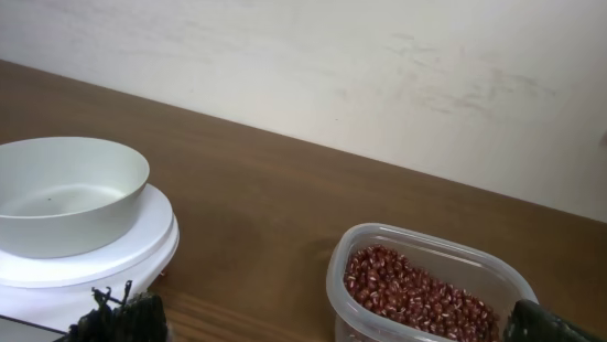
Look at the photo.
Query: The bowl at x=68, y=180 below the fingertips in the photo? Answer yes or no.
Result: no
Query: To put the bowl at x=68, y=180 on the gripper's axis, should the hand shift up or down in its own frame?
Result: down
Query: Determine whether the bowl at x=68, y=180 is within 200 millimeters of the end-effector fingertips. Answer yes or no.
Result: no
